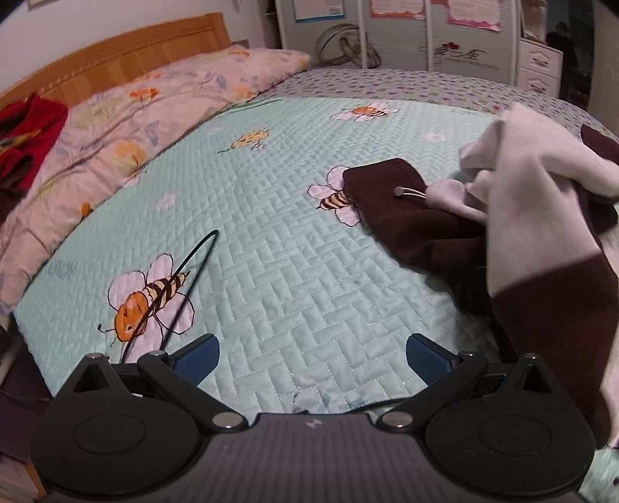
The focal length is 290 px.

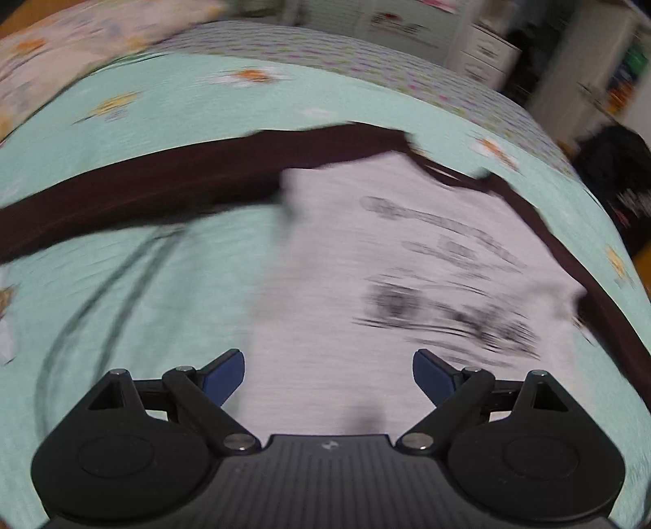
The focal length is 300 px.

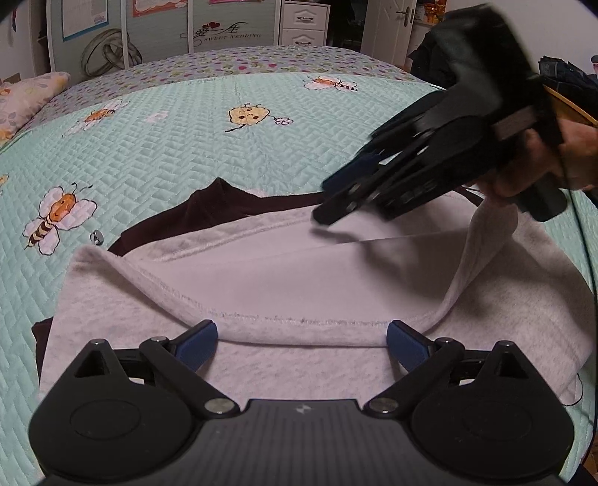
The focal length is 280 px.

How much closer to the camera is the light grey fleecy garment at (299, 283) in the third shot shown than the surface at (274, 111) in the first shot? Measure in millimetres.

590 millimeters

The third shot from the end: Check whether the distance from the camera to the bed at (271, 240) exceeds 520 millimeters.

no

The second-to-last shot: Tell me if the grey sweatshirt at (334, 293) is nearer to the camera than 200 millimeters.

no

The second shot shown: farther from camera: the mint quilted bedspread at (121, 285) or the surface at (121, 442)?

the mint quilted bedspread at (121, 285)

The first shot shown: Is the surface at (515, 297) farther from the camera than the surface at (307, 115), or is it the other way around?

the surface at (307, 115)

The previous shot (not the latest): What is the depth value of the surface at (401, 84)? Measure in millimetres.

727 millimeters

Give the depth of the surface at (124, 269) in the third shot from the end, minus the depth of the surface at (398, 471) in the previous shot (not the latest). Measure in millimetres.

295 millimeters

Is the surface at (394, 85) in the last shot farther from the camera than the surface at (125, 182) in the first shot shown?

yes

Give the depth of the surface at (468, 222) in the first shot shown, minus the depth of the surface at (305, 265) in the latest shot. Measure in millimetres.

93 millimeters

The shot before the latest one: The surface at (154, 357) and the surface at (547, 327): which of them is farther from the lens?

the surface at (547, 327)

